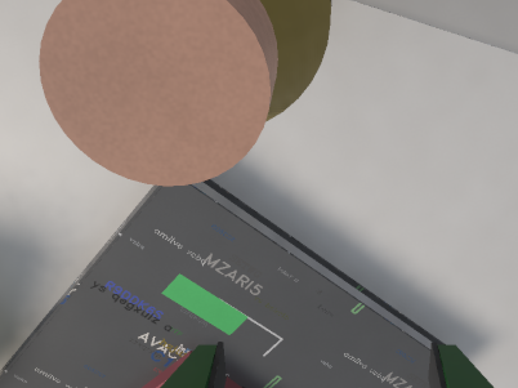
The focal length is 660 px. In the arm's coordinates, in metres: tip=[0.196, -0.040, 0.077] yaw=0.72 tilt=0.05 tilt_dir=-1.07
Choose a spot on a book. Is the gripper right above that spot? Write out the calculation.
Book: pixel (211, 294)
Where the gripper would land: (330, 129)
Offset right in the picture: about -0.042 m
Offset up in the picture: about -0.059 m
Picture right, in the arm's axes = (cos(yaw), sin(yaw)) = (cos(0.72), sin(0.72)) = (0.752, 0.659)
Picture up, in the arm's axes = (-sin(yaw), cos(yaw)) = (-0.659, 0.752)
Move = offset right * picture right + offset up * picture up = -0.042 * (0.752, 0.659) + (-0.059) * (-0.659, 0.752) = (0.007, -0.072) m
New position = tip + move = (0.196, -0.040) + (0.007, -0.072) = (0.203, -0.112) m
Length of the move = sqrt(0.007^2 + (-0.072)^2) = 0.072 m
Lined up (within 0.02 m)? 0.072 >= 0.02, so no
